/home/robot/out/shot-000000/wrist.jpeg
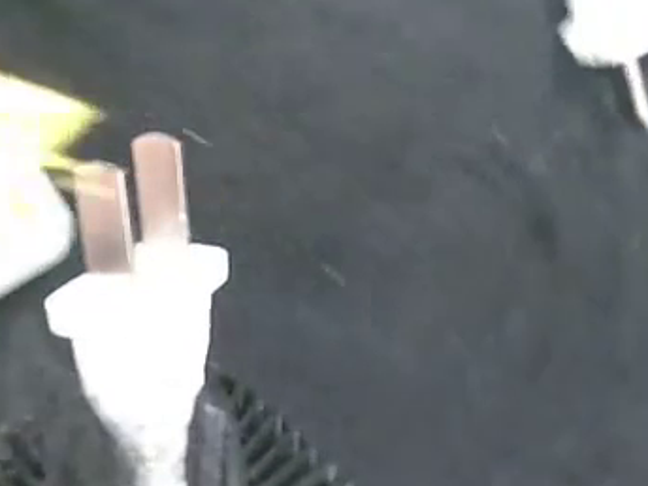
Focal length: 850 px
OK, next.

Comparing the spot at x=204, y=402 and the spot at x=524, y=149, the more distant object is the spot at x=524, y=149.
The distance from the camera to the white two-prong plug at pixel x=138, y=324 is 9.7 centimetres.
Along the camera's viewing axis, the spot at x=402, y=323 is 16.3 centimetres out.
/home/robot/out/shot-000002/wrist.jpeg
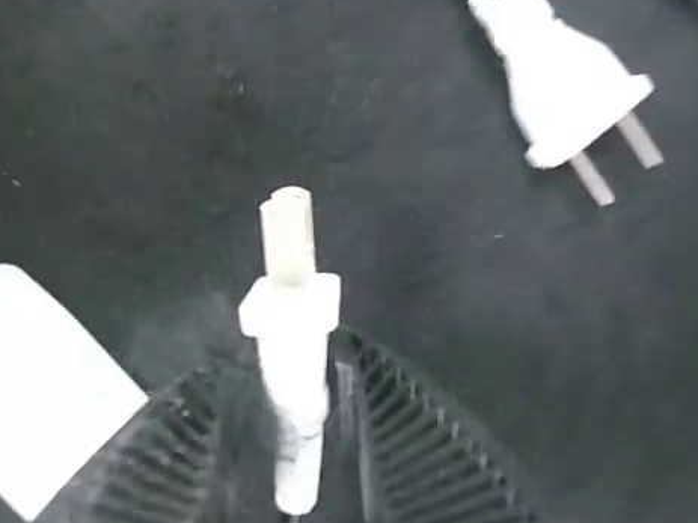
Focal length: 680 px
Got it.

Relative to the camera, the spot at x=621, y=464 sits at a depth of 16.6 centimetres.
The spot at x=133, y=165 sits 14.3 centimetres from the camera.
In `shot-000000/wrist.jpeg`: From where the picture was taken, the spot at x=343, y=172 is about 15.3 centimetres away.
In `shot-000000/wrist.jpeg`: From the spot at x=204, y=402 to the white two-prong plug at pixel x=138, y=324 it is 2.0 centimetres.
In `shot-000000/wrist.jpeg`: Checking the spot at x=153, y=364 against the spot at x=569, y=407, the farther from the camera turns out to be the spot at x=569, y=407.
